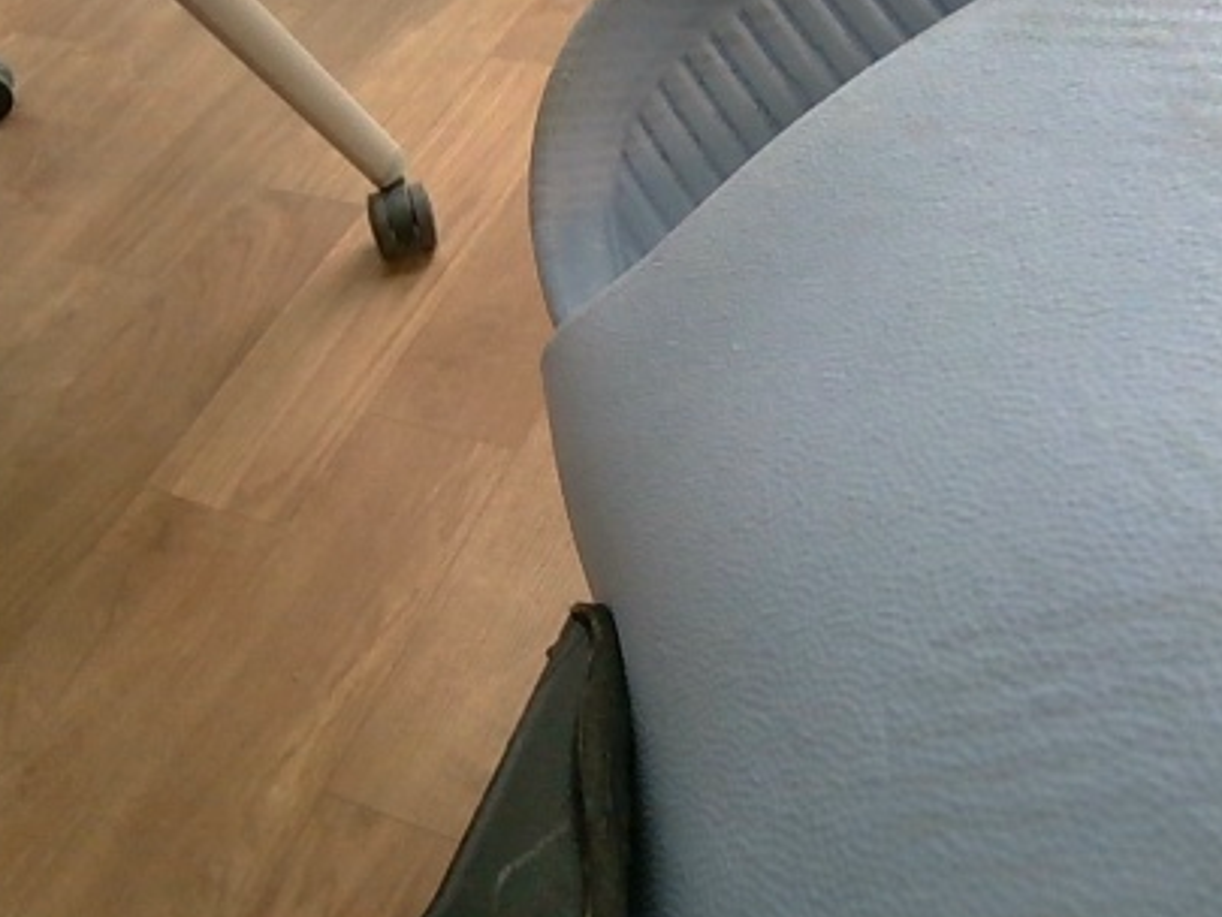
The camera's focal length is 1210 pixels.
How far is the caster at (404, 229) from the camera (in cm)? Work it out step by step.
Actual size: about 5.8 cm
Edges: (393, 184), (412, 261)
Apparent size = sqrt((412 - 393)^2 + (261 - 184)^2) = 79 px
Distance = focal length * actual size / apparent size = 1210 * 5.8 / 79 = 88.8 cm
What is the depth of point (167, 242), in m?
0.97
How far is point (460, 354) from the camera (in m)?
0.84
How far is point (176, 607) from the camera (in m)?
0.72
